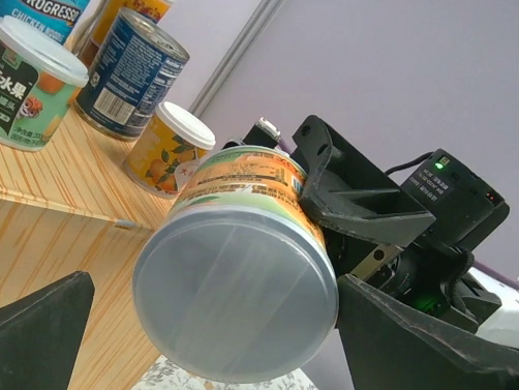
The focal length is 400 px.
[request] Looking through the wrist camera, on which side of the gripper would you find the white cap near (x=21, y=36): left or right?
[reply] left
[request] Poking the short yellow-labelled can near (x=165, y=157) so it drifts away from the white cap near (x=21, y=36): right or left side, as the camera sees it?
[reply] left
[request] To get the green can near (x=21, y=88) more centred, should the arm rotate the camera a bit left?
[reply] yes
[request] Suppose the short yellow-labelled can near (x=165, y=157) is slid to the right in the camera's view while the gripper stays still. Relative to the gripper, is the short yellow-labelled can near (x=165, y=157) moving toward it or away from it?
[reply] toward it
